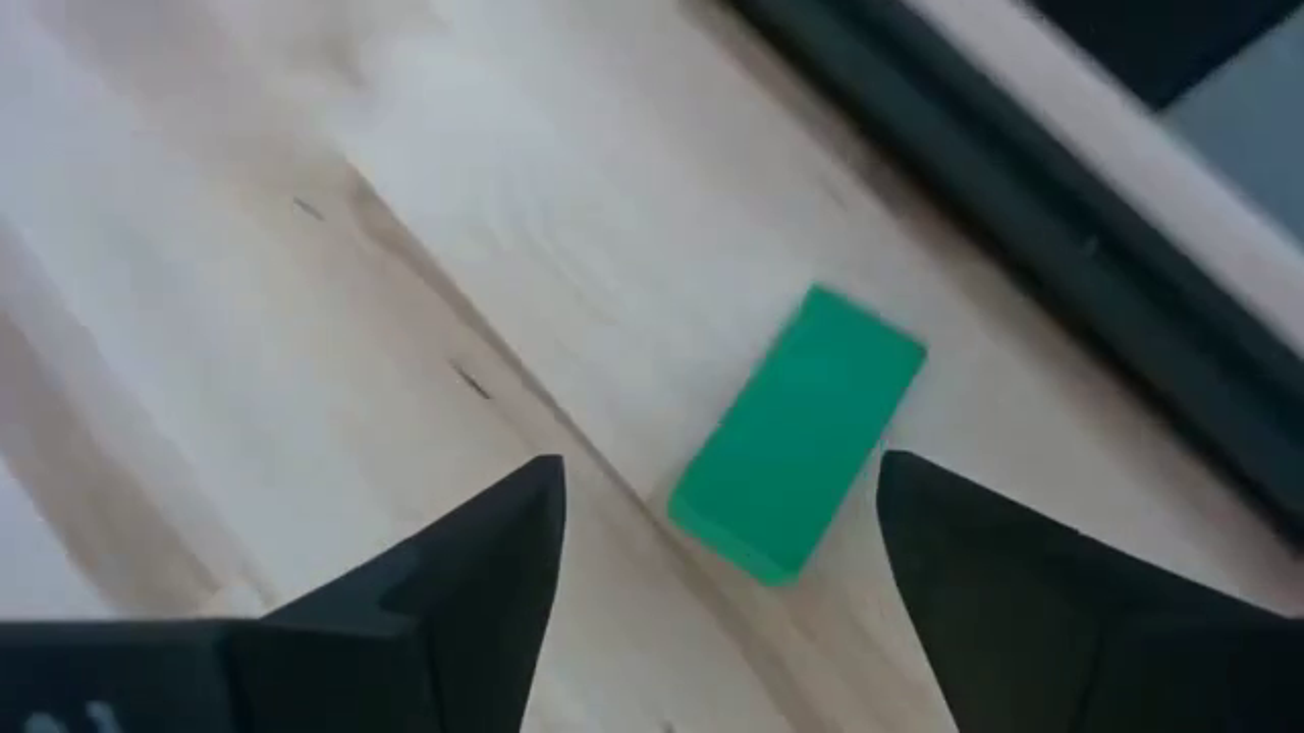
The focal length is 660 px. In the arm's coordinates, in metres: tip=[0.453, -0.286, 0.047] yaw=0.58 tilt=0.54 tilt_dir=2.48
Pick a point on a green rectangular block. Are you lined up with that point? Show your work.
Green rectangular block: at (797, 432)
Spot straight below the gripper: (734, 478)
Error right in the image ≈ 0.013 m
Error up in the image ≈ 0.009 m
Image right, in the arm's axes = (cos(yaw), sin(yaw)) = (cos(0.58), sin(0.58)) = (0.836, 0.548)
Image up, in the arm's axes = (-sin(yaw), cos(yaw)) = (-0.548, 0.836)
Move = error right × image right + error up × image up = 0.013 × (0.836, 0.548) + 0.009 × (-0.548, 0.836) = (0.006, 0.015) m
New position = tip + move = (0.453, -0.286) + (0.006, 0.015) = (0.459, -0.271) m
Distance to move = √(0.006² + 0.015²) = 0.016 m
Lined up (within 0.02 m)? 0.016 < 0.02, so yes
